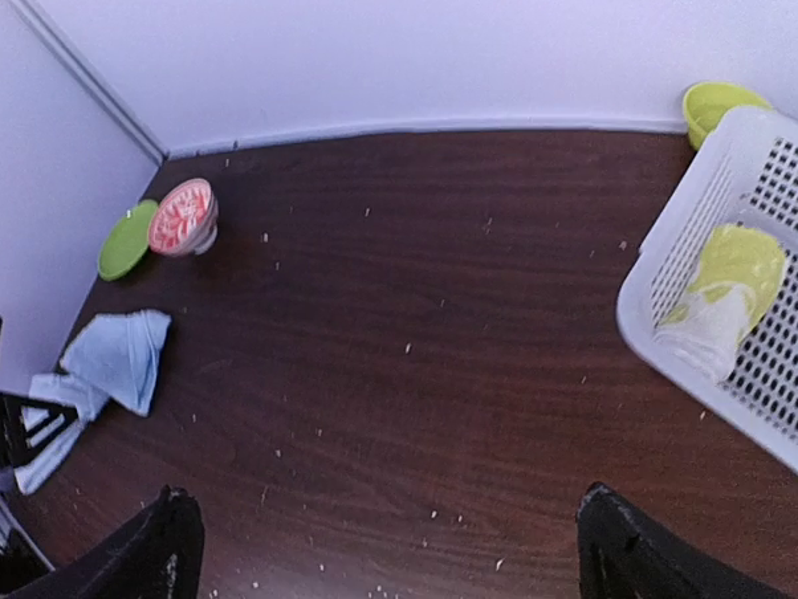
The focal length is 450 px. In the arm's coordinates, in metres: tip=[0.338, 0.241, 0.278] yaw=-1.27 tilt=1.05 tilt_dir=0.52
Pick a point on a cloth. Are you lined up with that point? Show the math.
Cloth: pixel (737, 280)
Going straight down, the gripper lands at: (508, 532)
Gap right in the image ≈ 0.202 m
Gap up in the image ≈ 0.133 m
Image right, in the arm's axes = (cos(yaw), sin(yaw)) = (cos(-1.27), sin(-1.27)) = (0.296, -0.955)
Image up, in the arm's axes = (-sin(yaw), cos(yaw)) = (0.955, 0.296)
Move = gap right × image right + gap up × image up = 0.202 × (0.296, -0.955) + 0.133 × (0.955, 0.296) = (0.187, -0.154) m
Goal = tip + move = (0.338, 0.241) + (0.187, -0.154) = (0.525, 0.087) m
Distance to move = √(0.187² + (-0.154)²) = 0.242 m
Lined up (within 0.02 m)? 0.242 ≥ 0.02, so no
